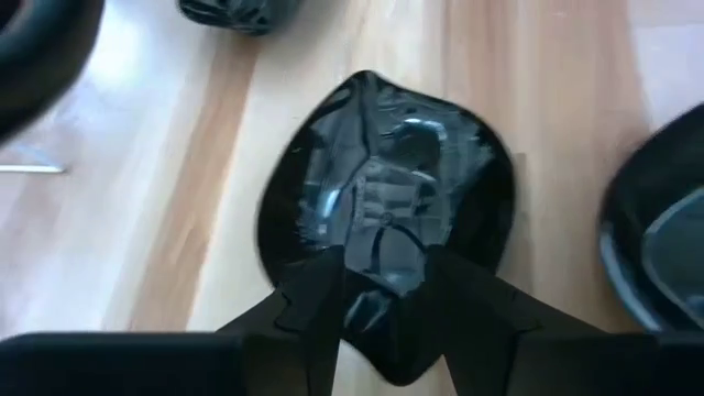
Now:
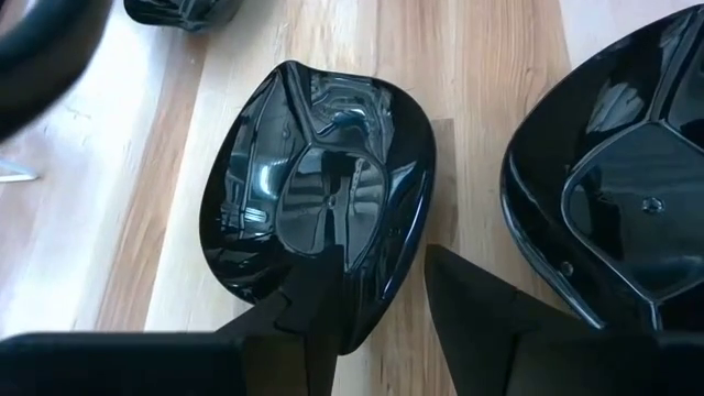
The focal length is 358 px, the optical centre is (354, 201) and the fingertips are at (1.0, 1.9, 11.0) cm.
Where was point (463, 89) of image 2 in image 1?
[537, 125]
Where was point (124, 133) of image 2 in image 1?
[162, 132]
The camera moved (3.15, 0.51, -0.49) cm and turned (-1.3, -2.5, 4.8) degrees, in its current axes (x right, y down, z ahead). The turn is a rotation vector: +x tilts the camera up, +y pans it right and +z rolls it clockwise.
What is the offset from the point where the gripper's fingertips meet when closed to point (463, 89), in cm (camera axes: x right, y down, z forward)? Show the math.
Match in image 1: (537, 125)
Lens distortion: small
Corrected for the turn = (537, 125) rotated by (1.3, 2.5, -4.8) degrees = (551, 98)
Shift in x = 551 − 463 = 88 px
Pixels from centre = 551 − 354 = 197 px
Depth = (focal length × move right − pixels from centre × move ahead) ÷ shift = (358 × 3.15 − 197 × (-0.49)) ÷ 88 = (1127.7 − (-96.53)) ÷ 88 = 1224.23 ÷ 88 = 13.9 cm
Right of the camera = (x − centre x) × depth ÷ focal length = (463 − 354) × 13.9 ÷ 358 = 4.2 cm
Down from the camera = (y − centre y) × depth ÷ focal length = (89 − 201) × 13.9 ÷ 358 = -4.3 cm
From the fingertips = (right, down, depth) − fingertips = (4.2, -4.3, 13.9) − (1.0, 1.9, 11.0) = (3.2, -6.2, 2.9) cm
Would the fingertips close on that exact spot? no
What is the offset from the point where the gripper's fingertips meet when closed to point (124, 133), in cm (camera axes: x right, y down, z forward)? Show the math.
Match in image 1: (162, 132)
Lens distortion: small
Corrected for the turn = (162, 132) rotated by (1.3, 2.5, -4.8) degrees = (176, 141)
Shift in x = 176 − 124 = 52 px
Pixels from centre = 176 − 354 = -178 px
Depth = (focal length × move right − pixels from centre × move ahead) ÷ shift = (358 × 3.15 − (-178) × (-0.49)) ÷ 52 = (1127.7 − 87.22) ÷ 52 = 1040.48 ÷ 52 = 20.0 cm
Right of the camera ≈ -13.0 cm
Down from the camera ≈ -3.8 cm
From the fingertips = (right, down, depth) − fingertips = (-13.0, -3.8, 20.0) − (1.0, 1.9, 11.0) = (-14.0, -5.7, 9.0) cm
Would the fingertips close on that exact spot? no
